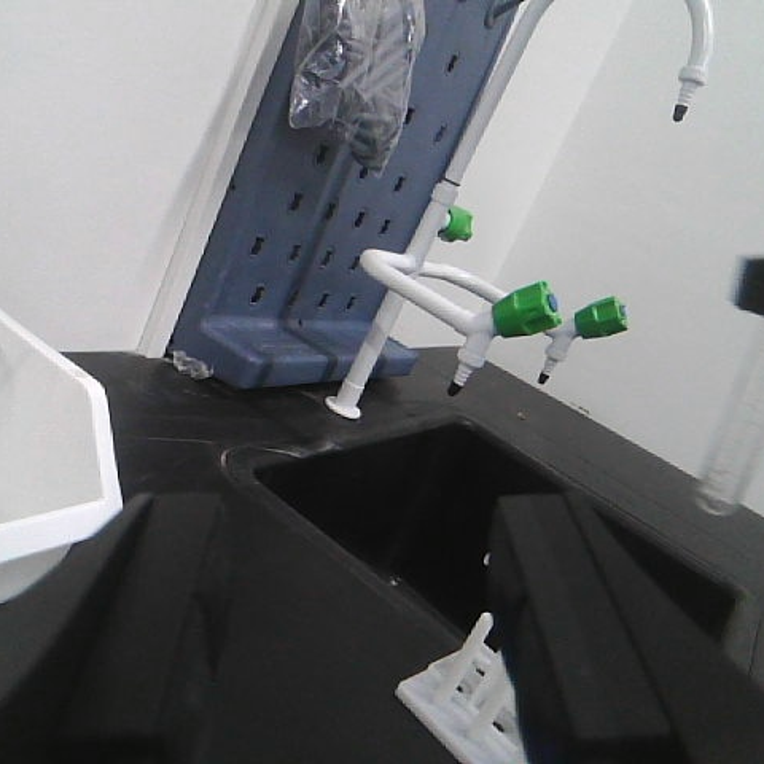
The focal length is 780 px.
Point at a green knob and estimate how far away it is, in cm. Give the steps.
Pixel: (527, 311)
Opposite edges: (494, 322), (556, 301)
Apparent size = sqrt((556 - 494)^2 + (322 - 301)^2) = 65 px
True size ≈ 5.4 cm
Distance = focal length * true size / apparent size = 780 * 5.4 / 65 = 64.8 cm
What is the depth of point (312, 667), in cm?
46.3
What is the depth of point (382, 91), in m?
0.76
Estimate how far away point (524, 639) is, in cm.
9.4
